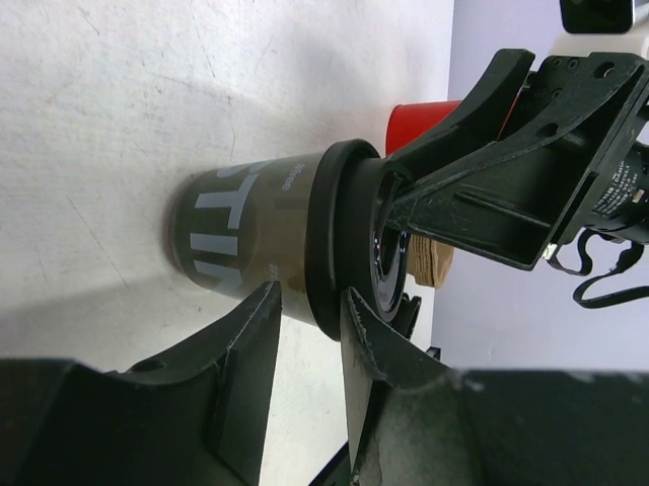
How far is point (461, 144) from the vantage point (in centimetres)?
21.8

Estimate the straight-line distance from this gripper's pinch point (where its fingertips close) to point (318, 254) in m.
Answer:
0.02

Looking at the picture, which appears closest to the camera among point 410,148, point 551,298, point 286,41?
point 410,148

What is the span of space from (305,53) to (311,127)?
0.05 metres

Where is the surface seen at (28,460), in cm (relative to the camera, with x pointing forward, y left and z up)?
(2.9, 2.2, -1.6)

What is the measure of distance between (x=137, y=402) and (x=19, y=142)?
0.463ft

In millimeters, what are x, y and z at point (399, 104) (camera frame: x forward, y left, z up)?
(481, -93, 173)

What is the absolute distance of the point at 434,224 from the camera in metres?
0.19

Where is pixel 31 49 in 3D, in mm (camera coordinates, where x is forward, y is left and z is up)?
(141, 104, 71)

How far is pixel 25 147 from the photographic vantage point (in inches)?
5.59

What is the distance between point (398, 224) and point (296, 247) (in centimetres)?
5.7

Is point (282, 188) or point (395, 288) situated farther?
point (395, 288)

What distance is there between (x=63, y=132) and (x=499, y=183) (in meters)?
0.19

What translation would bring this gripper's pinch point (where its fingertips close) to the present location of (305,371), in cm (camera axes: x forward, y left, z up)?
(18.8, 0.9, -8.8)

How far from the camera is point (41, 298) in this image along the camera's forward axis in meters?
0.15

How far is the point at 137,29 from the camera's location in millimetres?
176

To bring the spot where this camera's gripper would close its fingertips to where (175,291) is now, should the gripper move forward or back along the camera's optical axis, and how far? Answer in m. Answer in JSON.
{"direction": "forward", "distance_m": 0.059}

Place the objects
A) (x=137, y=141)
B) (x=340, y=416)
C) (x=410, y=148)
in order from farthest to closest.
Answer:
(x=340, y=416) → (x=410, y=148) → (x=137, y=141)

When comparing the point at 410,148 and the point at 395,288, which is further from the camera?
the point at 410,148

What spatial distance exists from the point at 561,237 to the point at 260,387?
17.1 cm

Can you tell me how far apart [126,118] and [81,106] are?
0.065 feet

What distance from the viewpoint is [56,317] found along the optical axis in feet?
0.51

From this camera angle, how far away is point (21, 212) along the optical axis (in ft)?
0.47

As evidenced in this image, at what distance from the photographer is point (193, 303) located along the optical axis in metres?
0.22

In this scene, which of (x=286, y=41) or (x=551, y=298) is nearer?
(x=286, y=41)

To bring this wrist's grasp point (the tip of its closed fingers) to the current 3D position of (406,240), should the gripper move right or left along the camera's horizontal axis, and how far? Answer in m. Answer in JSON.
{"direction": "right", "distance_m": 0.046}

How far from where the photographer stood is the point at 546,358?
712mm
